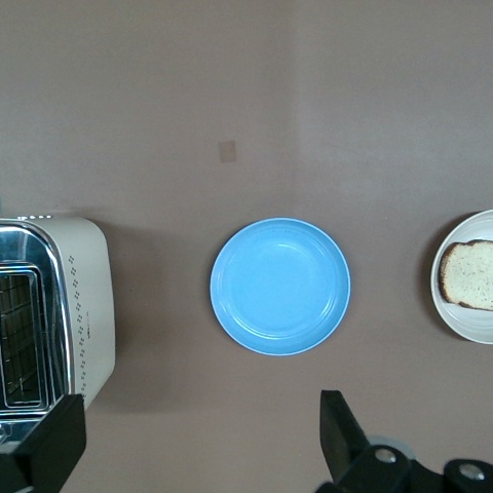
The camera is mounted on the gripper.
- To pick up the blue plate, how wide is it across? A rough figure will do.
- 20 centimetres
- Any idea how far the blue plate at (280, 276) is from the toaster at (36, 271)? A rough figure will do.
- 32 centimetres
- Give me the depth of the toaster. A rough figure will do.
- 40 centimetres
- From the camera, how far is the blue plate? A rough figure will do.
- 58 centimetres
